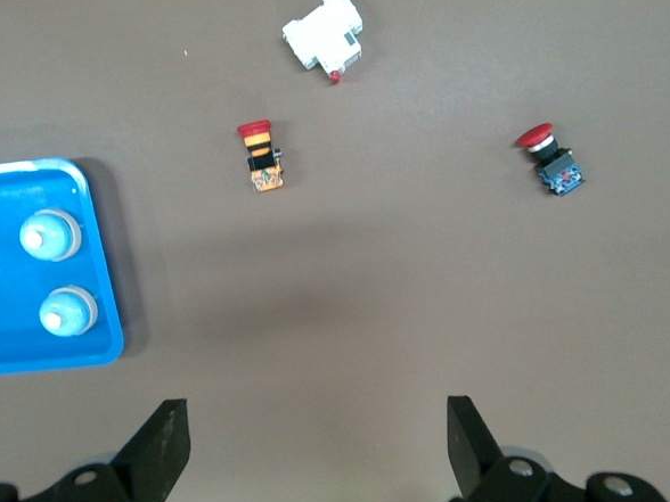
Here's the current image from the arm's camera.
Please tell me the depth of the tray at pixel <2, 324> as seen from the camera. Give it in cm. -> 60.1 cm
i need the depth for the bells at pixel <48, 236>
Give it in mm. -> 525 mm
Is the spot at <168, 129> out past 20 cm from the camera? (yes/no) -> yes
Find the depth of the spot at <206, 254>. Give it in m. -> 0.558 m
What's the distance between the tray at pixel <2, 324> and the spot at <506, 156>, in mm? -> 686 mm
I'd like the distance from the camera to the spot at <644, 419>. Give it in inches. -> 22.1 in
